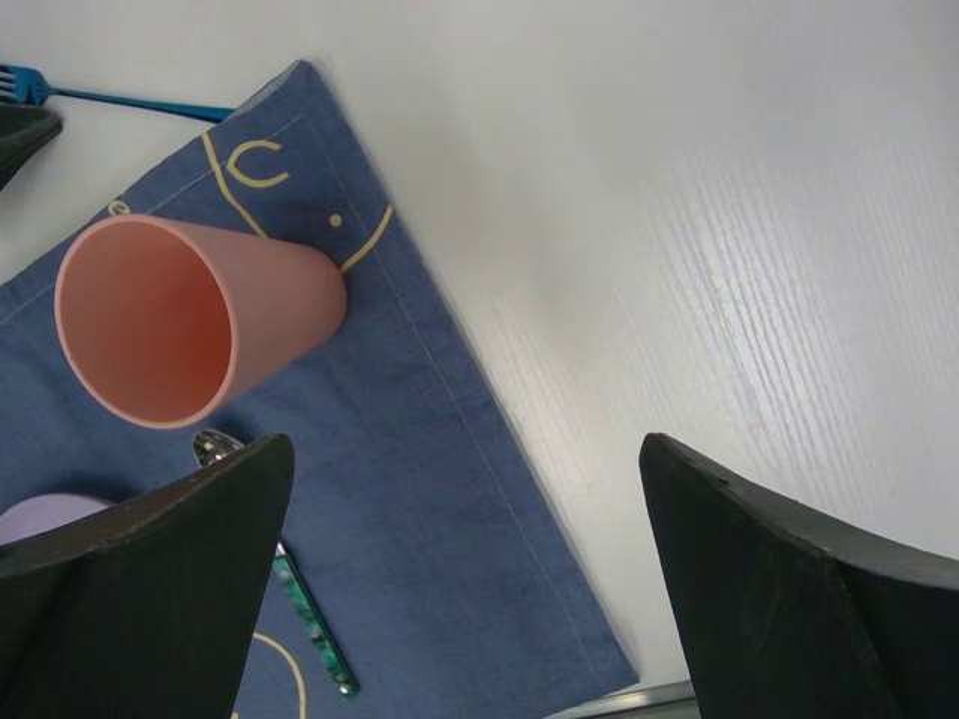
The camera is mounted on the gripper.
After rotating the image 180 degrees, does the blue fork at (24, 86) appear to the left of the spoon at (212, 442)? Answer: No
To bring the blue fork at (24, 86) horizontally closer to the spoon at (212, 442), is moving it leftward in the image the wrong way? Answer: Yes
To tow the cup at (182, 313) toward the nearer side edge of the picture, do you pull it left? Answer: Yes
